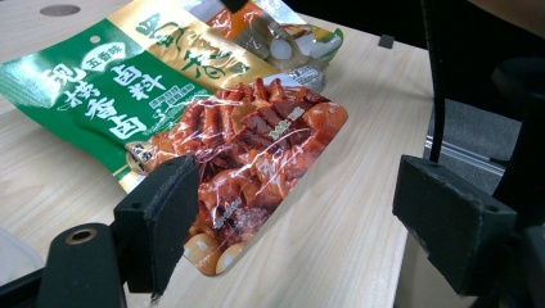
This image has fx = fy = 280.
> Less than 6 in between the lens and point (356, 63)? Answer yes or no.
No.
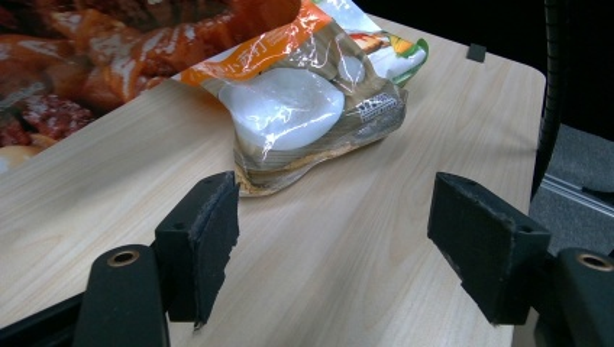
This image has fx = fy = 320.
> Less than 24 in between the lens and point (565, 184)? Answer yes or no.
No.
